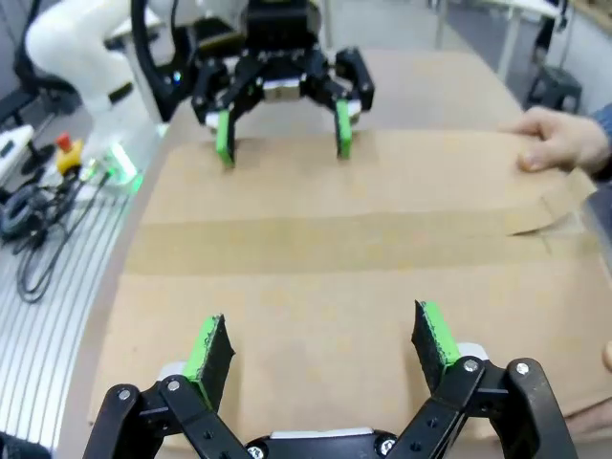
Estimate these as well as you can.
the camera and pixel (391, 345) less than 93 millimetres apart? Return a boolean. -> False
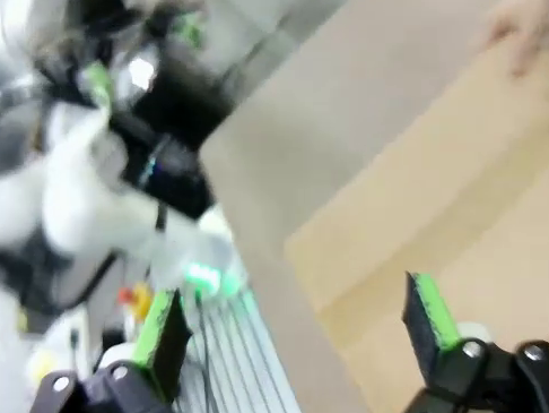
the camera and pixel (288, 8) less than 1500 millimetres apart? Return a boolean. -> False
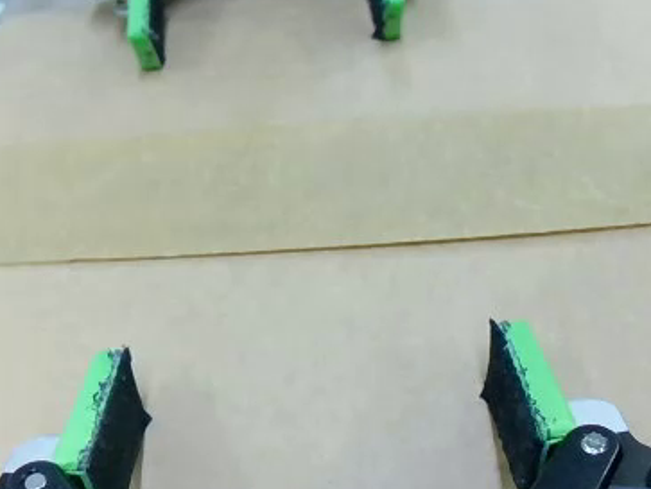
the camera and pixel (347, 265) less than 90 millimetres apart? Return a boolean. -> False
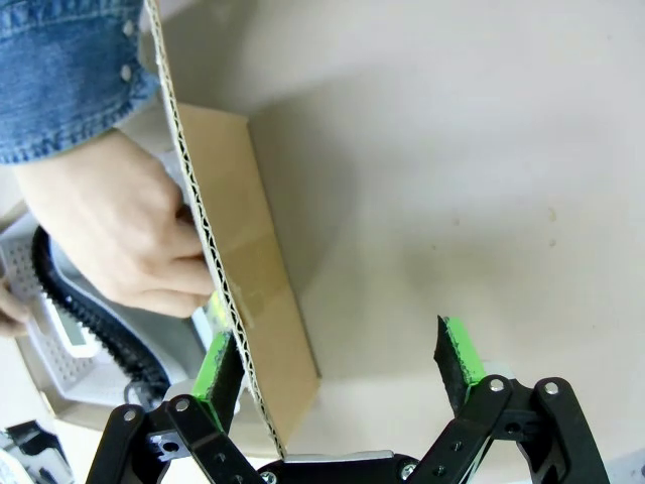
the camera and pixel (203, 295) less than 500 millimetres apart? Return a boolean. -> True
